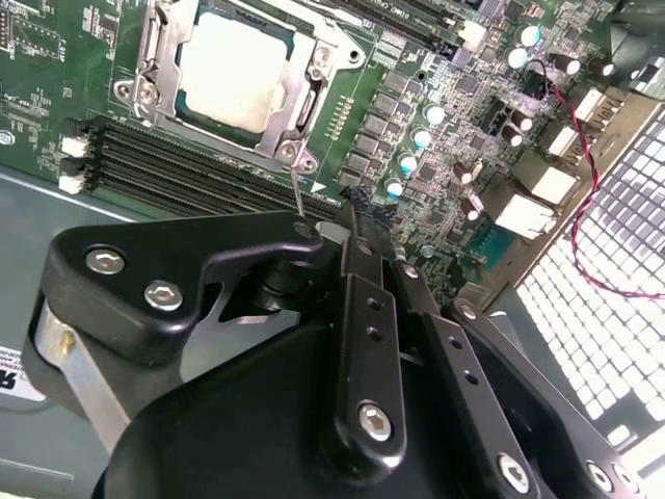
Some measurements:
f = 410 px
distance from camera to point (489, 330) ... 11.2 centimeters
point (537, 200)/point (22, 449) closer to camera ... point (22, 449)
true distance point (489, 330) to point (543, 311) ... 8.8 centimeters
